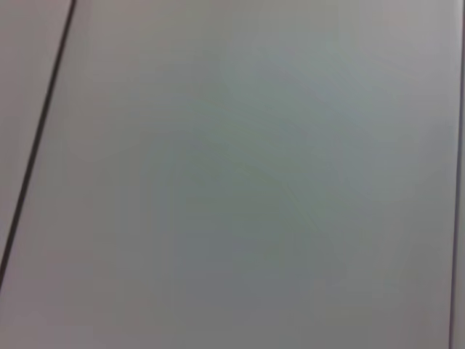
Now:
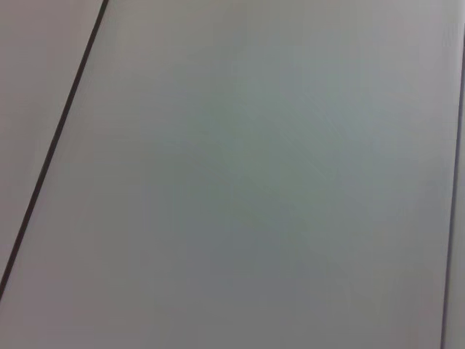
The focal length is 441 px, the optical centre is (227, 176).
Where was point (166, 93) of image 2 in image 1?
[157, 65]
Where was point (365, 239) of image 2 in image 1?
[370, 206]
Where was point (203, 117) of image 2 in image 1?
[197, 88]
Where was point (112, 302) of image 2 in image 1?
[116, 284]
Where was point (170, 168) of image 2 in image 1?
[166, 144]
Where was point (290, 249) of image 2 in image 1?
[294, 220]
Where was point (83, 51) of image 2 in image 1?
[66, 24]
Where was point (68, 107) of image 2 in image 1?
[55, 85]
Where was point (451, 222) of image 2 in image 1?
[456, 183]
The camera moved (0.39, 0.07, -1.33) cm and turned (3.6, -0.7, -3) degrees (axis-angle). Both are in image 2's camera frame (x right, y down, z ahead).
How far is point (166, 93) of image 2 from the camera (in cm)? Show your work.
Match in image 1: (157, 65)
Lens distortion: small
Corrected for the turn = (157, 65) rotated by (-3.6, 0.7, 3) degrees = (169, 91)
Disparity in x = 169 - 166 = 3 px, too small to triangulate
Depth ≈ 38.4 cm
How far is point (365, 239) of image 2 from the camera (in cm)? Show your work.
Match in image 1: (370, 206)
Lens distortion: small
Corrected for the turn = (370, 206) rotated by (-3.6, 0.7, 3) degrees = (374, 242)
Disparity in x = 374 - 365 = 9 px, too small to triangulate
Depth ≈ 42.1 cm
